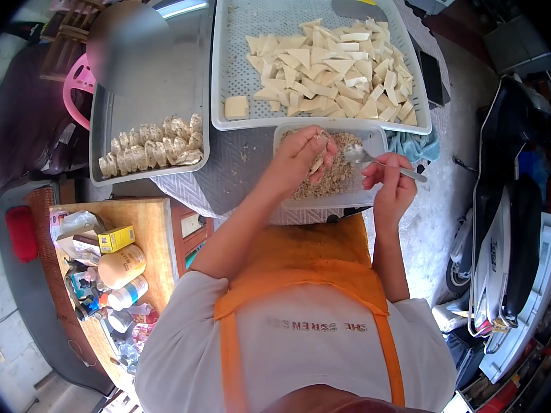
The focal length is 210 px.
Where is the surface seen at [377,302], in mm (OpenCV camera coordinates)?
(132, 121, 227)

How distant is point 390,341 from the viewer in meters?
0.17

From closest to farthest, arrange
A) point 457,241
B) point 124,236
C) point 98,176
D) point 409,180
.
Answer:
point 409,180, point 98,176, point 124,236, point 457,241

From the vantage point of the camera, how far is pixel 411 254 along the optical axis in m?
1.12

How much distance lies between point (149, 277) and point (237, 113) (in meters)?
0.59

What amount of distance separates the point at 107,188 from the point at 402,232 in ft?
6.44

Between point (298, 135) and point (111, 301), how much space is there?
0.66m

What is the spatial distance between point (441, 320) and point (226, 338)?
1.58 metres

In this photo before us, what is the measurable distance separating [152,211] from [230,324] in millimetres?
510

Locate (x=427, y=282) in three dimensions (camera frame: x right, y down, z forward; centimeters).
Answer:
(108.8, 52.0, 114.4)

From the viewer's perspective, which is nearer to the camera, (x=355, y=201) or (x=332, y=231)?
(x=355, y=201)

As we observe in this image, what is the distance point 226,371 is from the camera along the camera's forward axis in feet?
0.47

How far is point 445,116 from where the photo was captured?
388 mm

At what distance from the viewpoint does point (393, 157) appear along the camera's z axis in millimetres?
259

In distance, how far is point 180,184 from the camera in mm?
420

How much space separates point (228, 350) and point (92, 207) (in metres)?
0.76

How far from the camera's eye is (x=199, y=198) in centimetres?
42.5

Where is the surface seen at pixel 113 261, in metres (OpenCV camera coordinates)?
(-0.451, 0.148, 0.446)

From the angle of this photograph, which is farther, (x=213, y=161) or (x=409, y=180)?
(x=213, y=161)

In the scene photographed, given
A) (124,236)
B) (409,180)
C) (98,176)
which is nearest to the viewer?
(409,180)

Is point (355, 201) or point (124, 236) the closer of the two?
point (355, 201)

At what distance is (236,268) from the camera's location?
331 mm

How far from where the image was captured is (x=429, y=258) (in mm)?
1128
